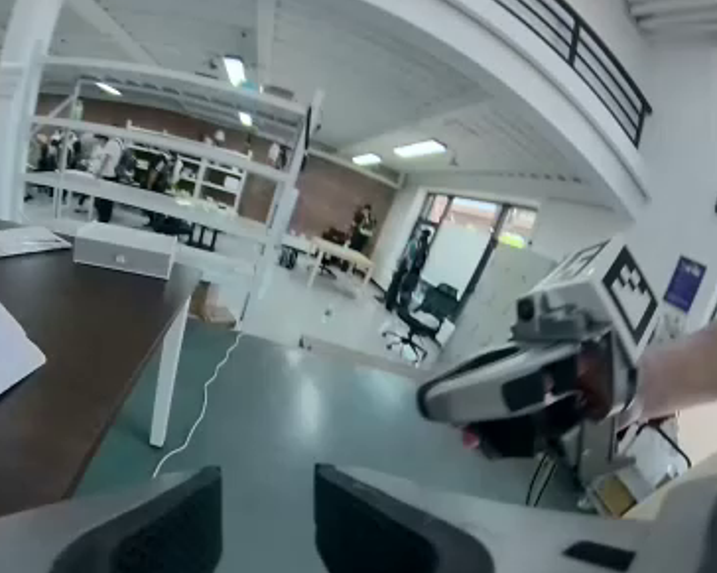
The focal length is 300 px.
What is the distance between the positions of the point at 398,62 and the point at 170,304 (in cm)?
310.4

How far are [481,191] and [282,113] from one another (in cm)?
379.0

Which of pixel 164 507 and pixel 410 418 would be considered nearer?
pixel 164 507

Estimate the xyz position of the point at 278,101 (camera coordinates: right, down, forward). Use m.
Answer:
(-0.414, -1.131, 1.631)

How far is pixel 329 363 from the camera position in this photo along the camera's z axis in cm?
227.0

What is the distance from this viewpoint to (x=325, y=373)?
6.858 ft

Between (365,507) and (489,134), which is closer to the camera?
(365,507)

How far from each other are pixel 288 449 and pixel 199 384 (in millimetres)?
573

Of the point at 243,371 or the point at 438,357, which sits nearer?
the point at 243,371

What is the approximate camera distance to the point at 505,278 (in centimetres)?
396.4

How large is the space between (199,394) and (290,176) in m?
1.395

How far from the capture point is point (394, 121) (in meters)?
4.075

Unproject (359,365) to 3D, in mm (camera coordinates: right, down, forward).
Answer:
(24, 657, 2483)

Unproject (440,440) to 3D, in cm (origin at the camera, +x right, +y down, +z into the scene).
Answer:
(61.1, 103.4, 195.9)

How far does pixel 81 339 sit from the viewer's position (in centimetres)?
31.2

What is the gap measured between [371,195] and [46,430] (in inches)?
237.30

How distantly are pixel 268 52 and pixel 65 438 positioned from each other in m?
3.740

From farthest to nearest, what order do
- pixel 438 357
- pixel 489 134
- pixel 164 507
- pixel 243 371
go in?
pixel 438 357
pixel 489 134
pixel 243 371
pixel 164 507

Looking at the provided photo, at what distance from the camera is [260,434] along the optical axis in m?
1.236

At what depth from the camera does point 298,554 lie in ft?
2.575

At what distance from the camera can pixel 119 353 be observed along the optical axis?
0.332 m

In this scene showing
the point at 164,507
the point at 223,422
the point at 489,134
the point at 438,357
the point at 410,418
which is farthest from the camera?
the point at 438,357

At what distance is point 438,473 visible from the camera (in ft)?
5.236
